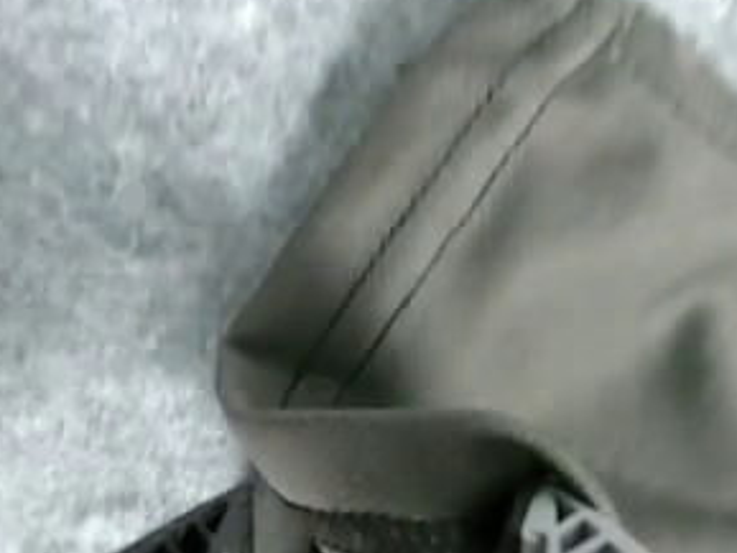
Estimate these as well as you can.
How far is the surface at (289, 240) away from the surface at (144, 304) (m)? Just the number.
0.02
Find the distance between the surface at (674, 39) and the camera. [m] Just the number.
0.16
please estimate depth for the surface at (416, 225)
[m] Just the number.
0.15
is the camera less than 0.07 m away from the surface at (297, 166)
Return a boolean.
false
